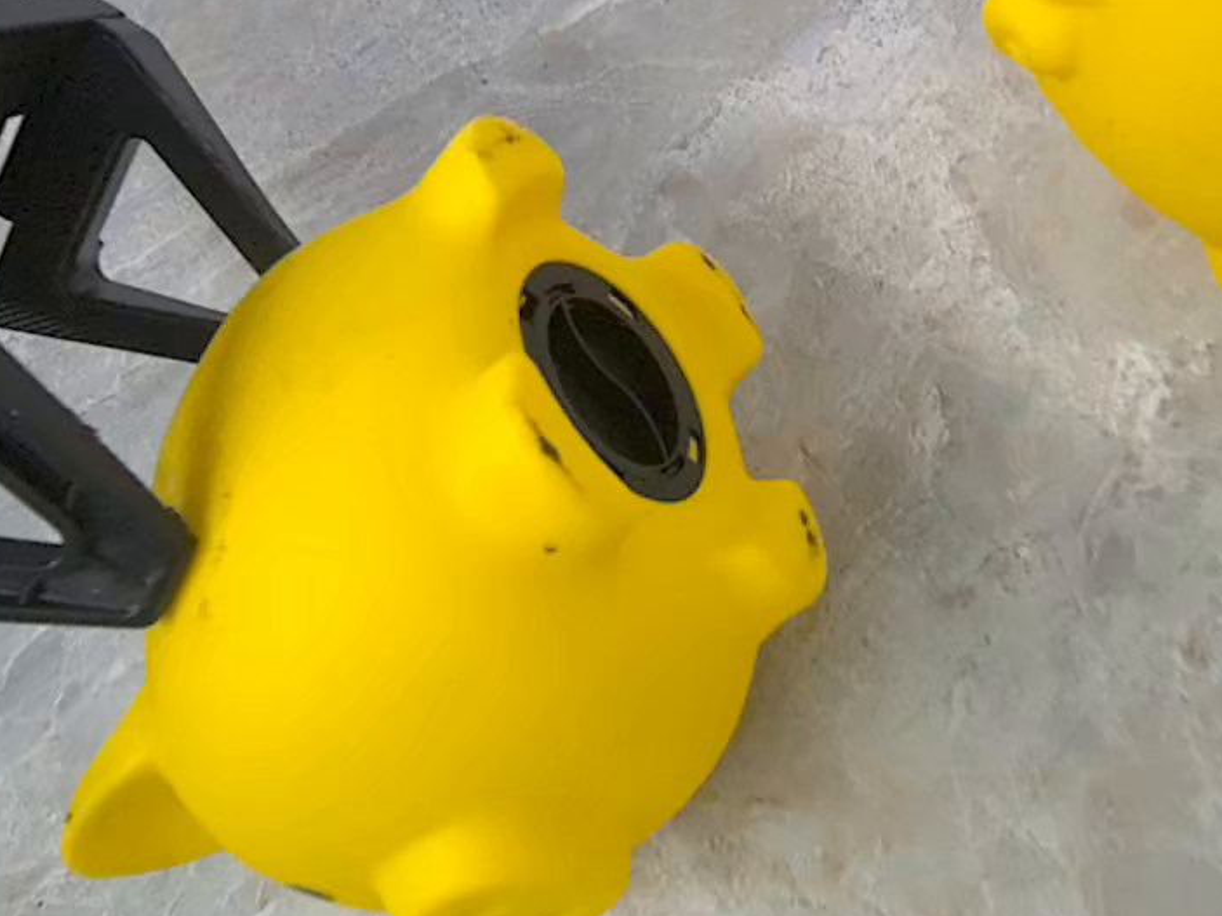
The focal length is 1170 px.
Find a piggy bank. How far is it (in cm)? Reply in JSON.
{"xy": [498, 567], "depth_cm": 16.0}
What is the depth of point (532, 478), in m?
0.157
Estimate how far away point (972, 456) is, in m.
0.235
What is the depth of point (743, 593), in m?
0.189
